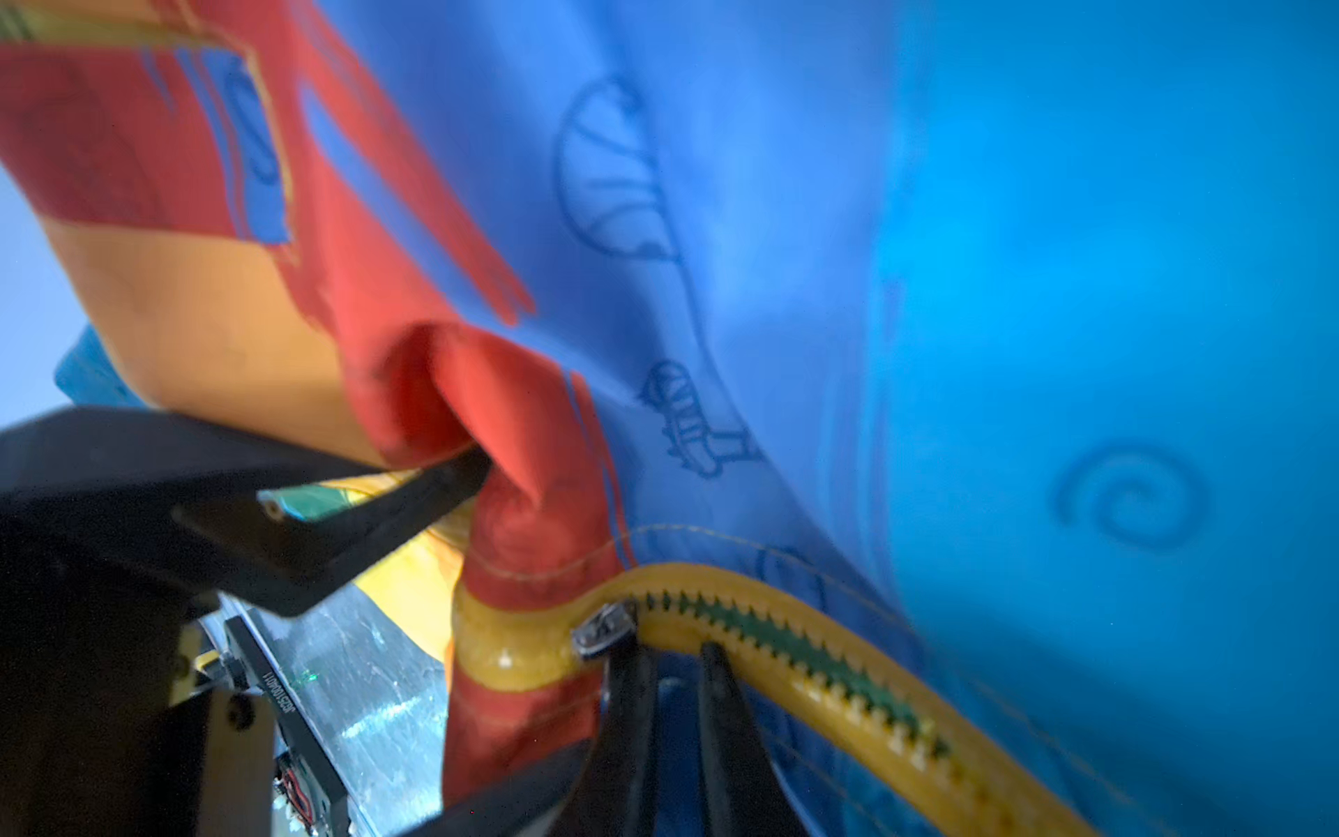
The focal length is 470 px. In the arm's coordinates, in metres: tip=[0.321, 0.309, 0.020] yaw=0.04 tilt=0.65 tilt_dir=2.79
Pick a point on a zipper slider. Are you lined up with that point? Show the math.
Zipper slider: at (605, 630)
Where the gripper would land, going straight down: (669, 671)
Gap right in the picture ≈ -0.012 m
Gap up in the picture ≈ 0.007 m
Picture right, in the arm's axes = (cos(yaw), sin(yaw)) = (cos(0.04), sin(0.04)) = (0.999, 0.040)
Picture up, in the arm's axes = (-sin(yaw), cos(yaw)) = (-0.040, 0.999)
Move = gap right × picture right + gap up × picture up = -0.012 × (0.999, 0.040) + 0.007 × (-0.040, 0.999) = (-0.012, 0.007) m
Target = tip + move = (0.321, 0.309) + (-0.012, 0.007) = (0.309, 0.316) m
Length of the move = √((-0.012)² + 0.007²) = 0.014 m
Lined up (within 0.02 m)? 0.014 < 0.02, so yes
